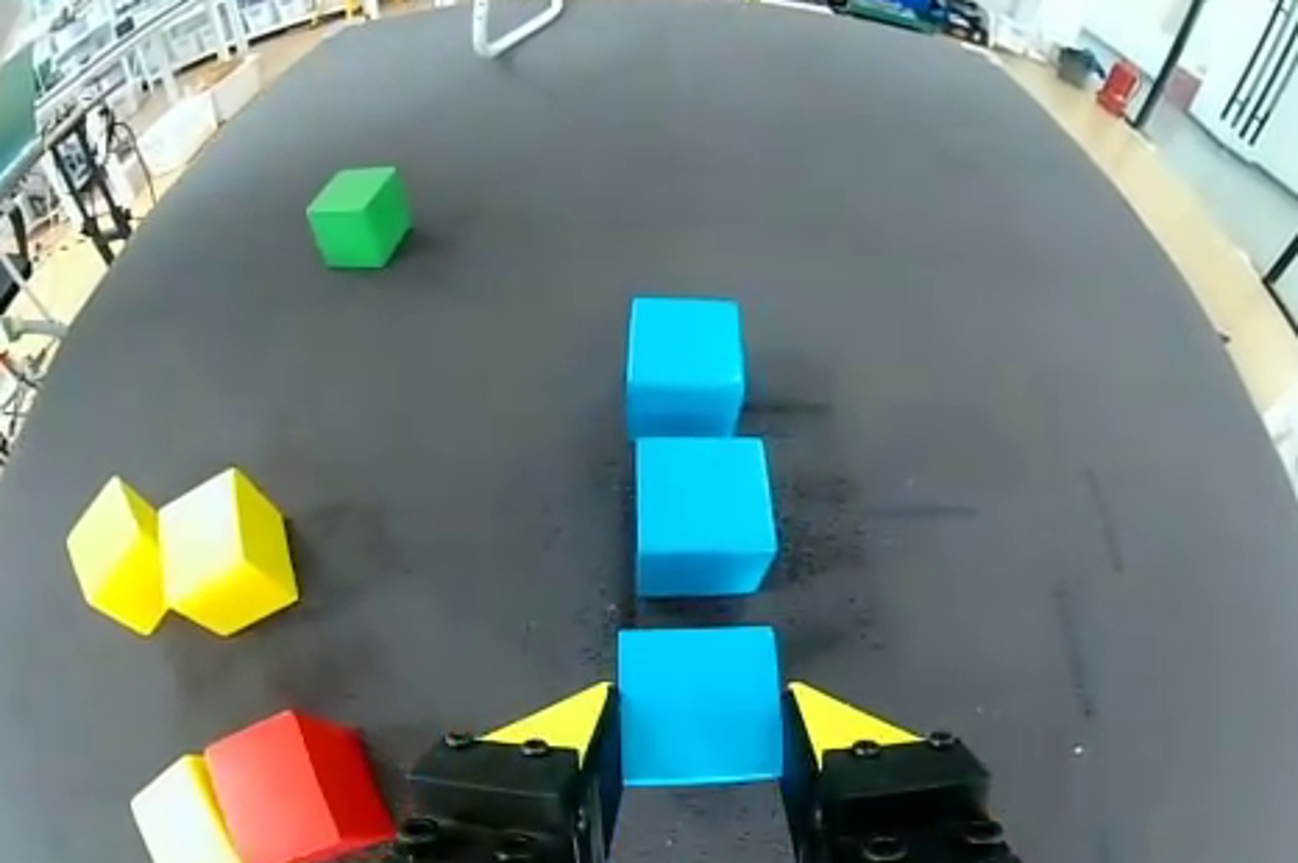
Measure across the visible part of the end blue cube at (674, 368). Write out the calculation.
Real size ≈ 2.8 cm
Endpoints: (628, 368), (742, 368)
Size in the image = 742 − 628 = 114 px
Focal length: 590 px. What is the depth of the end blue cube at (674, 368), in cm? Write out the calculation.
Distance from the camera = focal length × real size ÷ size in the image = 590 × 2.8 ÷ 114 = 14.5 cm
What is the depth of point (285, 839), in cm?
7.5
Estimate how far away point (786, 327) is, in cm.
19.2
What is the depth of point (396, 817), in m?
0.11
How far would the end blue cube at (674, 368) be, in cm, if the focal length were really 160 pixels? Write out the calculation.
Distance from the camera = focal length × real size ÷ size in the image = 160 × 2.8 ÷ 114 = 3.9 cm
